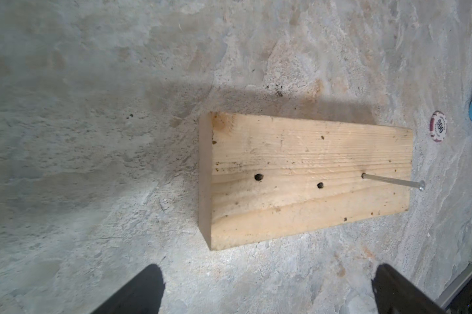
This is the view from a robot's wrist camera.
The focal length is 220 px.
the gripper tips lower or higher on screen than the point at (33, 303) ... Higher
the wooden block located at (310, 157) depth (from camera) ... 15.9 centimeters
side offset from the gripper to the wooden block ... Right 2.9 centimeters
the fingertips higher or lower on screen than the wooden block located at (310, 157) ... Lower
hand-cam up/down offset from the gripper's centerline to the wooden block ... Up 0.9 centimeters
